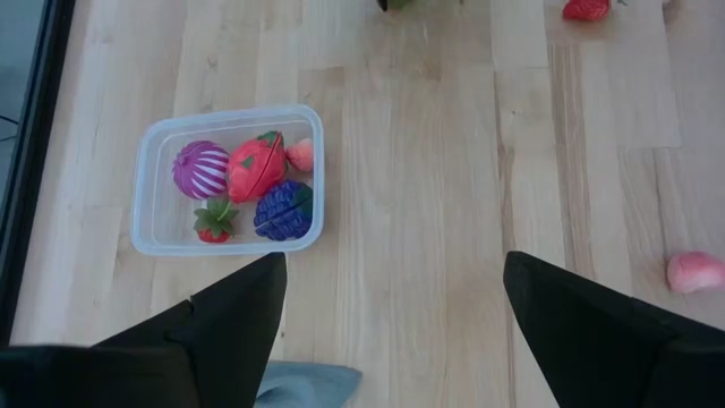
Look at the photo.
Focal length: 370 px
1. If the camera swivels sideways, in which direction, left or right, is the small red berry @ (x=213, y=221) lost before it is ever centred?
right
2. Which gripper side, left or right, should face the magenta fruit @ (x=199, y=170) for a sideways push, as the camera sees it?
left
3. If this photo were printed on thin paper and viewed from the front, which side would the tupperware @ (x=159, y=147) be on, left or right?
left
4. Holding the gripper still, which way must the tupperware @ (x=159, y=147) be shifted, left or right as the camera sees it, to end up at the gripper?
right
